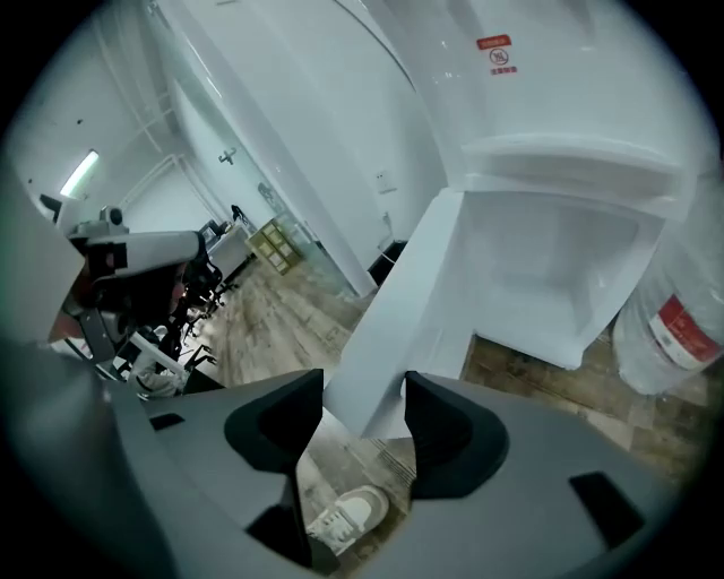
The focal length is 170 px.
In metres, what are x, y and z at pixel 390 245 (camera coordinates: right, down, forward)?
(0.131, -0.201, 0.784)

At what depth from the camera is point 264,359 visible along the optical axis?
2.753 feet

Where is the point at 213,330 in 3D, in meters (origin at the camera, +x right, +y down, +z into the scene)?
(-1.786, 0.502, 1.627)

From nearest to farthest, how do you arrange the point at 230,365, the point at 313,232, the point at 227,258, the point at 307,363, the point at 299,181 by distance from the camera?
1. the point at 299,181
2. the point at 313,232
3. the point at 307,363
4. the point at 230,365
5. the point at 227,258

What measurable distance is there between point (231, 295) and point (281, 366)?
6.916 feet

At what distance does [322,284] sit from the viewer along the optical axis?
1045 millimetres

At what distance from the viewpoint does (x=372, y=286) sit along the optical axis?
2.546ft

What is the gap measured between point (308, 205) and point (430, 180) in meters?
0.393

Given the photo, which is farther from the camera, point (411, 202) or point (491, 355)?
point (411, 202)

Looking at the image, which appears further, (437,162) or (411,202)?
(411,202)

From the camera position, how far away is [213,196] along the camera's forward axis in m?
2.473

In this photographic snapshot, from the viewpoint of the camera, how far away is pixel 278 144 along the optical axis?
0.392m

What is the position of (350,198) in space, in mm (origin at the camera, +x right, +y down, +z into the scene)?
(-48, -339, 596)

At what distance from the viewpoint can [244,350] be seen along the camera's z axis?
1.008 meters

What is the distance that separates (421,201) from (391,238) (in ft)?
0.859

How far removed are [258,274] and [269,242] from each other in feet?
2.839

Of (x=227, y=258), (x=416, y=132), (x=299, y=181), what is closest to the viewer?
(x=416, y=132)

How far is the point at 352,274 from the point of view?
69.7 centimetres

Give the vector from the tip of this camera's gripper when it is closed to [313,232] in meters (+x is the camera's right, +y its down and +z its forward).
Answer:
(-0.163, -0.248, 0.457)

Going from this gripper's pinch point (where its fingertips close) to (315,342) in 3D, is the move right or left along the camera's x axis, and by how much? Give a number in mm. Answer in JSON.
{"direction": "left", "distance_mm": 209}

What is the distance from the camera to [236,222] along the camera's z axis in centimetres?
259.1

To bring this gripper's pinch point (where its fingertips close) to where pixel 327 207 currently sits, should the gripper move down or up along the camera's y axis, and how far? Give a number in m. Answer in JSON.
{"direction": "up", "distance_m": 0.334}

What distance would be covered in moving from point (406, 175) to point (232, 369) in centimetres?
145.7

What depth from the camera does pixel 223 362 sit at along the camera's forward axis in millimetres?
1056

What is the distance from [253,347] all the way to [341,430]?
83.2 cm

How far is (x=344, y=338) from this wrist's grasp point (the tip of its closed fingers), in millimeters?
586

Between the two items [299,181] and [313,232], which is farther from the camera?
[313,232]
